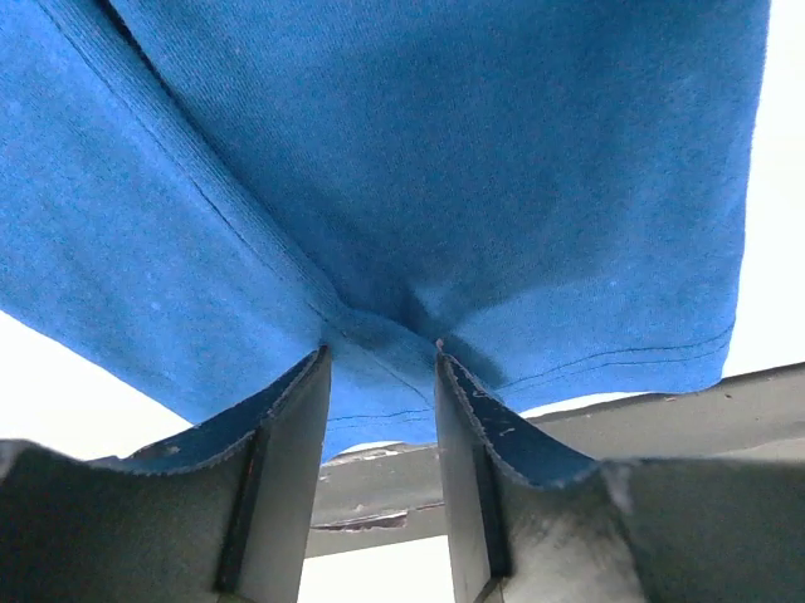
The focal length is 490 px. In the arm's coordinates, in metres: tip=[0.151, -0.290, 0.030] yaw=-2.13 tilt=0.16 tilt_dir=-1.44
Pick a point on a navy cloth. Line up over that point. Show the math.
Navy cloth: pixel (247, 182)
Going straight down, the gripper lands at: (379, 343)
Error right in the image ≈ -0.030 m
Error up in the image ≈ 0.055 m
Image right, in the arm's axes = (cos(yaw), sin(yaw)) = (cos(-2.13), sin(-2.13)) = (-0.531, -0.848)
Image up, in the arm's axes = (-sin(yaw), cos(yaw)) = (0.848, -0.531)
Move = error right × image right + error up × image up = -0.030 × (-0.531, -0.848) + 0.055 × (0.848, -0.531) = (0.063, -0.004) m
Target = tip + move = (0.151, -0.290) + (0.063, -0.004) = (0.214, -0.294) m
Distance to move = √(0.063² + (-0.004)²) = 0.063 m
Lined up before moving (within 0.02 m)? 0.063 ≥ 0.02, so no
